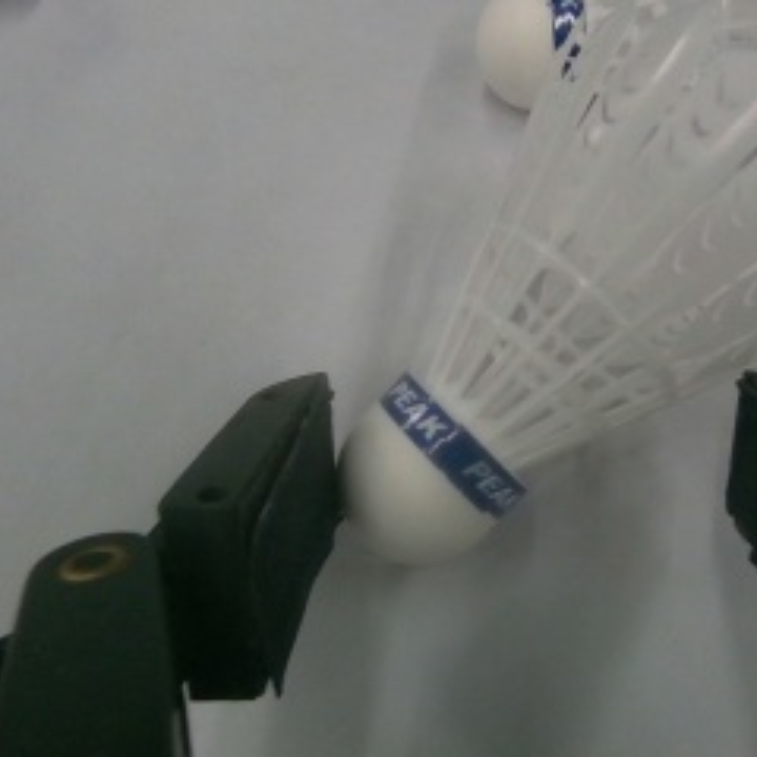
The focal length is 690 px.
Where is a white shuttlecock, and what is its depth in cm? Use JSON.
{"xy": [692, 241], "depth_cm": 7.2}
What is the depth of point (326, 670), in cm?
10.7
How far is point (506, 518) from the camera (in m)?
0.118
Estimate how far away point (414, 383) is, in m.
0.088
